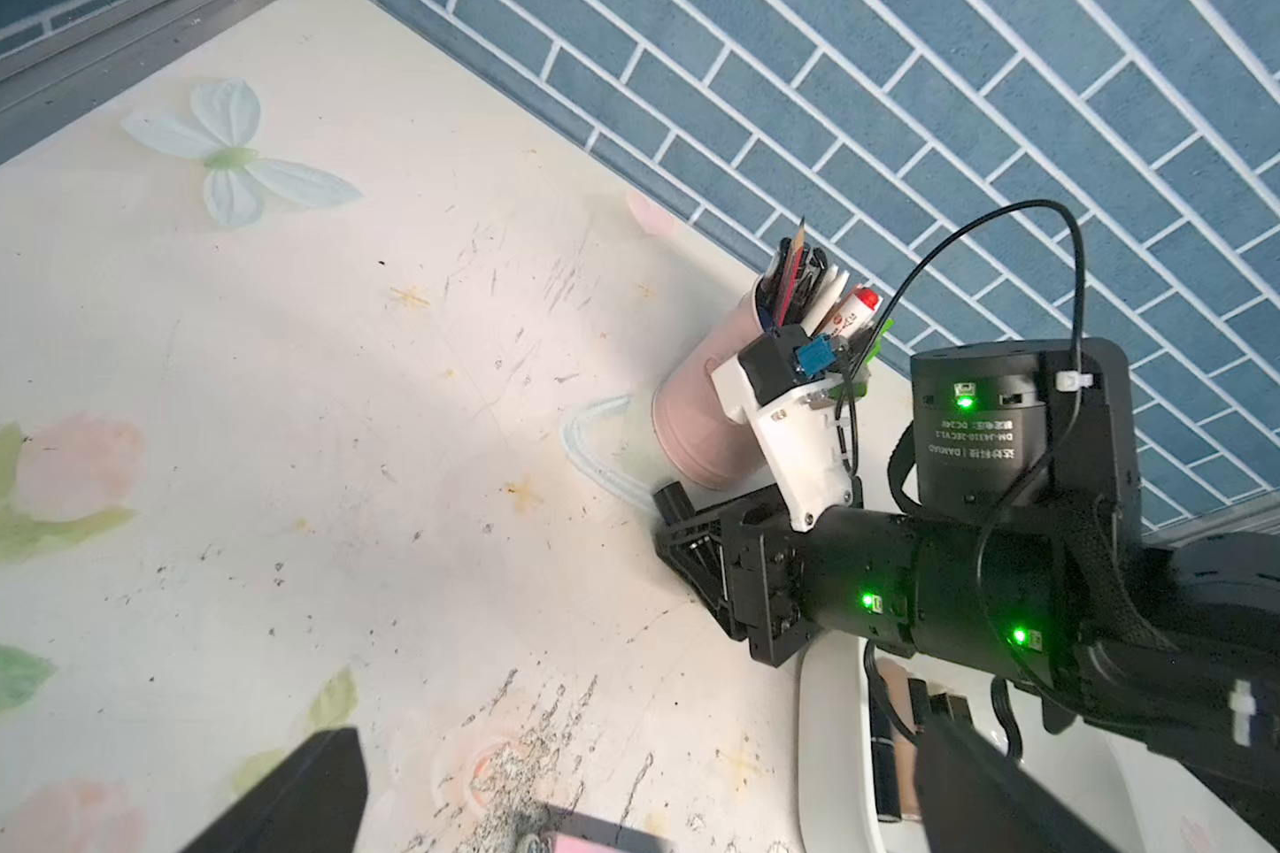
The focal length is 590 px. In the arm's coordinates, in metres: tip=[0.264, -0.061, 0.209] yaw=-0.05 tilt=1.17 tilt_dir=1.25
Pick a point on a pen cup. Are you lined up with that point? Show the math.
Pen cup: at (694, 417)
Where the gripper would land, going straight down: (367, 809)
Gap right in the picture ≈ 0.146 m
Gap up in the picture ≈ 0.203 m
Picture right, in the arm's axes = (cos(yaw), sin(yaw)) = (cos(-0.05), sin(-0.05)) = (0.999, -0.050)
Picture up, in the arm's axes = (-sin(yaw), cos(yaw)) = (0.050, 0.999)
Move = gap right * picture right + gap up * picture up = 0.146 * (0.999, -0.050) + 0.203 * (0.050, 0.999) = (0.156, 0.195) m
Target = tip + move = (0.264, -0.061) + (0.156, 0.195) = (0.420, 0.134) m
Distance to move = sqrt(0.156^2 + 0.195^2) = 0.250 m
Lined up (within 0.02 m)? 0.250 >= 0.02, so no
